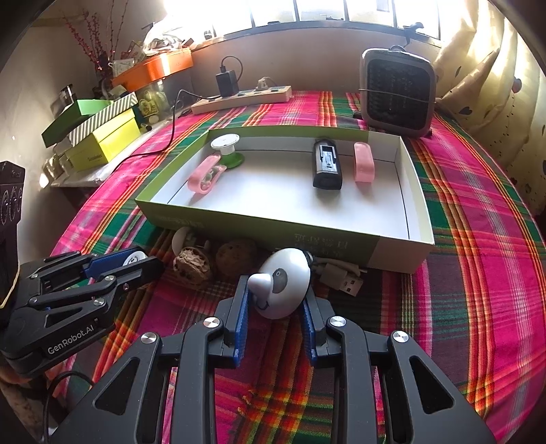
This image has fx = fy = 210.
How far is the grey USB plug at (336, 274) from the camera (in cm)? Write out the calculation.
Physical size ≈ 1.8 cm
Endpoints: (332, 288), (341, 260)
Size in pixels = √((341 - 332)² + (288 - 260)²) = 29 px
Distance = focal length · physical size / size in pixels = 210 · 1.8 / 29 = 13.0 cm
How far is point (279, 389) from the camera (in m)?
0.093
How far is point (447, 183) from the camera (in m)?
0.177
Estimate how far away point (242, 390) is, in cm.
9.4
